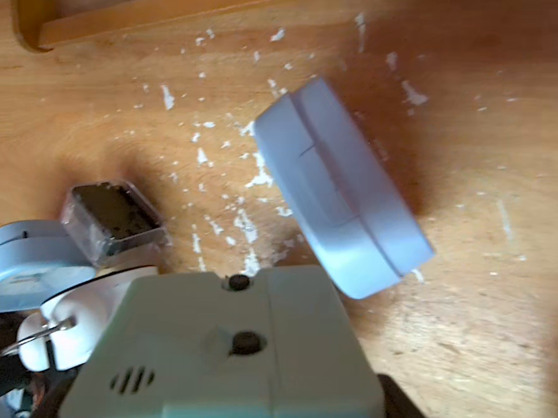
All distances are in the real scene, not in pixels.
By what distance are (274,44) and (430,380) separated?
209mm

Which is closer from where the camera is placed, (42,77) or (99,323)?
(99,323)

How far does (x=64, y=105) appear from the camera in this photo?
37.7 cm

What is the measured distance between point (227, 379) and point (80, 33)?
1.079 ft

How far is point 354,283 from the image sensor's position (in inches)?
7.00

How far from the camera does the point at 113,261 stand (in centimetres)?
30.5

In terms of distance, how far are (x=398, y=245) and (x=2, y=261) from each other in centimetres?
29.0

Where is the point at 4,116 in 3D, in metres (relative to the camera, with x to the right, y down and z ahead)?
(-0.302, -0.095, 0.426)

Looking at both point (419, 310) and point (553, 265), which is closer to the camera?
point (553, 265)

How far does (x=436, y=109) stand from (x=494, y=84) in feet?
0.093

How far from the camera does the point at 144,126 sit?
33.4 centimetres

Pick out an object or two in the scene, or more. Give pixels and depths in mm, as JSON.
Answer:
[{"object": "dark cube clock", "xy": [114, 222], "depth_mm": 303}, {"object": "teal cube clock", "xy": [217, 400], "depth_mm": 72}]

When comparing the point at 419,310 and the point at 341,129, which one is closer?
the point at 341,129

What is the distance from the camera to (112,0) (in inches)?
12.81

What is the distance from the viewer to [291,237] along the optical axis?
0.951 ft

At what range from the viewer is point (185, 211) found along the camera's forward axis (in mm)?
328

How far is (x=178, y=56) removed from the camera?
1.006 feet

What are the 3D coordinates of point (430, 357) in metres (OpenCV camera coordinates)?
(0.083, 0.076, 0.264)
